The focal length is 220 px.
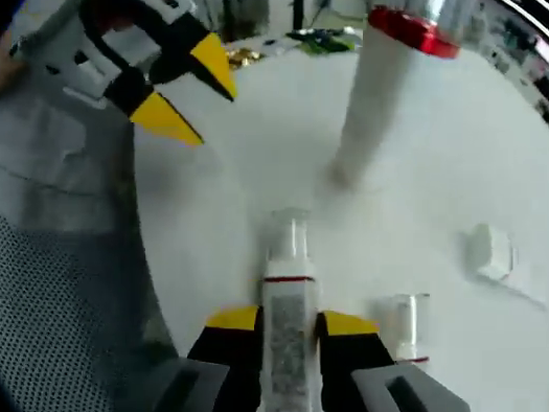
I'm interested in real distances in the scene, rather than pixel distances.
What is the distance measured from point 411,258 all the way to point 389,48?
0.139 metres

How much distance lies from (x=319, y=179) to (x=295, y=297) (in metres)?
0.098

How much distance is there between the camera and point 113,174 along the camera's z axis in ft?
0.600

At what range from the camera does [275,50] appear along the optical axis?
279 mm

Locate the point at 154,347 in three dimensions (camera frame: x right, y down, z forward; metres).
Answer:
(-0.088, 0.099, 0.116)

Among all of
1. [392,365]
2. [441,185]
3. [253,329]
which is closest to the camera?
[392,365]

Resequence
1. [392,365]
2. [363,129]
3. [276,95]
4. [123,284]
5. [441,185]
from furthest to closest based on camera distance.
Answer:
1. [276,95]
2. [441,185]
3. [123,284]
4. [363,129]
5. [392,365]

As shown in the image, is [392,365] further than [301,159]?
No

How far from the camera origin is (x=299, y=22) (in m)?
0.548

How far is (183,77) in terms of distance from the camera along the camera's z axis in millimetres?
260

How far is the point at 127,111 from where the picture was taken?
94mm

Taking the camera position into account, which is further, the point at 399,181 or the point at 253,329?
the point at 399,181

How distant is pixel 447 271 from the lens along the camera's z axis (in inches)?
5.16

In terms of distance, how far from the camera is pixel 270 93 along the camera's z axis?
22.6cm

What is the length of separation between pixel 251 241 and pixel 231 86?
10.6cm

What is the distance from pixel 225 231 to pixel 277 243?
0.048 m

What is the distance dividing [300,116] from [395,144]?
11.9cm

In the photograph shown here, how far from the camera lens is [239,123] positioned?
204 millimetres

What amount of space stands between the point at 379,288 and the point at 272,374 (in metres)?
0.090

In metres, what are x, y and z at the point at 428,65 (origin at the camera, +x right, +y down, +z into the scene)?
(0.062, -0.060, 0.062)

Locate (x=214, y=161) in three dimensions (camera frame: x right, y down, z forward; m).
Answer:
(-0.052, -0.038, 0.185)

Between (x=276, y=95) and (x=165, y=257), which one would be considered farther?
(x=276, y=95)

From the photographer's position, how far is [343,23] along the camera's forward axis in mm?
2152
